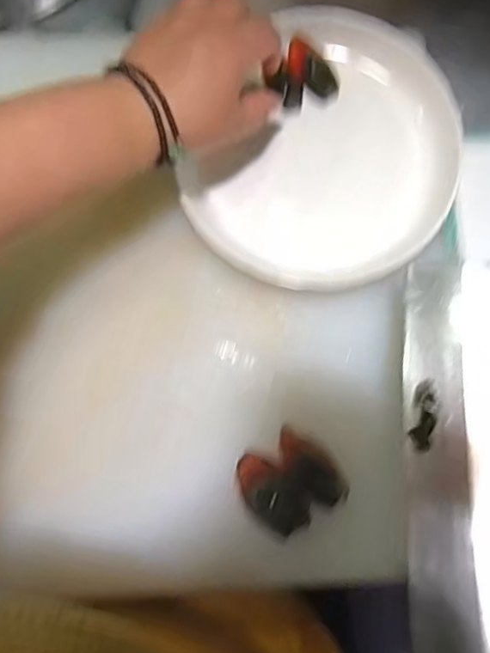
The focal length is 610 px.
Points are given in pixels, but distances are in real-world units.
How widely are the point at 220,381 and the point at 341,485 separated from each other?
105mm

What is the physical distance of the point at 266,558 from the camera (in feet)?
1.342

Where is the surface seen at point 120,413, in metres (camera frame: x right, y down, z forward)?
(-0.081, 0.055, 0.435)

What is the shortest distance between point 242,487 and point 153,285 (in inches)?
5.79

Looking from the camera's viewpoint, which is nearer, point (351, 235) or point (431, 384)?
point (431, 384)

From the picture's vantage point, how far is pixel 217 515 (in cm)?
41.9

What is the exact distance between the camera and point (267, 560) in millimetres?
409

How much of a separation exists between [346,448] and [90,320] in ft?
0.641

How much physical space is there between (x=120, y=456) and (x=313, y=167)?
0.237 meters

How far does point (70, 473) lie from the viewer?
428 millimetres

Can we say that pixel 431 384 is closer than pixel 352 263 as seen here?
Yes

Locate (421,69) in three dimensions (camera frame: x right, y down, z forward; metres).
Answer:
(0.132, -0.193, 0.420)

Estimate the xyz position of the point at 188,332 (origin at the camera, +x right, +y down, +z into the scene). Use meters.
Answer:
(-0.038, 0.002, 0.437)

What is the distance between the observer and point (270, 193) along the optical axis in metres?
0.426

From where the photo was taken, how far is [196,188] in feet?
1.377

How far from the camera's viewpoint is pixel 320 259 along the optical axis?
40.4 cm

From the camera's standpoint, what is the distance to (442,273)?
34.1 centimetres

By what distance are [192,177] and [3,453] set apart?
0.716 ft

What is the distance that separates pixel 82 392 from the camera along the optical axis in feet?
1.427

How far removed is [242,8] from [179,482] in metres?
0.305

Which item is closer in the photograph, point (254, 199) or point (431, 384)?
point (431, 384)
